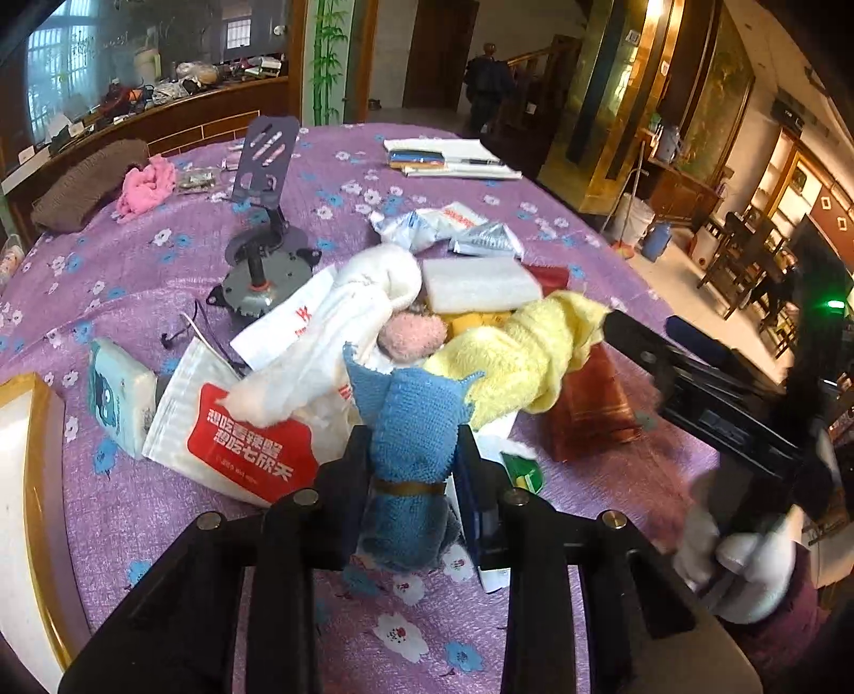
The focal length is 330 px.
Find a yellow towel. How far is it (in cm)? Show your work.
Location: (547, 340)
Endpoints: (507, 318), (547, 410)
Apparent span = sqrt((547 - 507)**2 + (410 - 318)**2) = 100 px
Physical span ~ 5.5 cm
Distance = focal length * physical span / apparent span = 330 * 5.5 / 100 = 18.1 cm
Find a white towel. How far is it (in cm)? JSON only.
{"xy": [380, 280], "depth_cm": 16.9}
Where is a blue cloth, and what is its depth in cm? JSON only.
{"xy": [413, 410], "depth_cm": 10.8}
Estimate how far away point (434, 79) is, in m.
3.313
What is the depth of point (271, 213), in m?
0.273
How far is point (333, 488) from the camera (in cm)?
8.4
